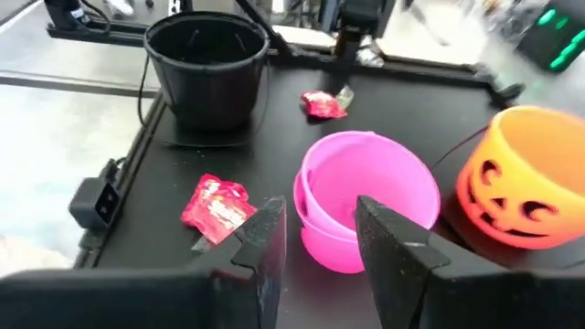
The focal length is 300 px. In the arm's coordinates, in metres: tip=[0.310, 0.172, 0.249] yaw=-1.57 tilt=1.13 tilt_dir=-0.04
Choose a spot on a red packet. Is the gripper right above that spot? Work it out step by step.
Red packet: pixel (218, 210)
Spot straight below the gripper: below the image
Gap right in the image ≈ -0.079 m
Gap up in the image ≈ 0.143 m
Image right, in the arm's axes = (cos(yaw), sin(yaw)) = (cos(-1.57), sin(-1.57)) = (0.001, -1.000)
Image up, in the arm's axes = (-sin(yaw), cos(yaw)) = (1.000, 0.001)
Move = gap right * image right + gap up * image up = -0.079 * (0.001, -1.000) + 0.143 * (1.000, 0.001) = (0.143, 0.079) m
Goal = tip + move = (0.310, 0.172) + (0.143, 0.079) = (0.453, 0.251) m
Length of the move = sqrt(0.143^2 + 0.079^2) = 0.163 m
Lined up (within 0.02 m)? 0.163 >= 0.02, so no
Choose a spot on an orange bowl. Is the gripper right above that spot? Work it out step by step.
Orange bowl: pixel (521, 181)
Spot straight below the gripper: below the image
Gap right in the image ≈ 0.270 m
Gap up in the image ≈ 0.159 m
Image right, in the arm's axes = (cos(yaw), sin(yaw)) = (cos(-1.57), sin(-1.57)) = (0.001, -1.000)
Image up, in the arm's axes = (-sin(yaw), cos(yaw)) = (1.000, 0.001)
Move = gap right * image right + gap up * image up = 0.270 * (0.001, -1.000) + 0.159 * (1.000, 0.001) = (0.159, -0.270) m
Goal = tip + move = (0.310, 0.172) + (0.159, -0.270) = (0.469, -0.098) m
Length of the move = sqrt(0.159^2 + (-0.270)^2) = 0.313 m
Lined up (within 0.02 m)? 0.313 >= 0.02, so no
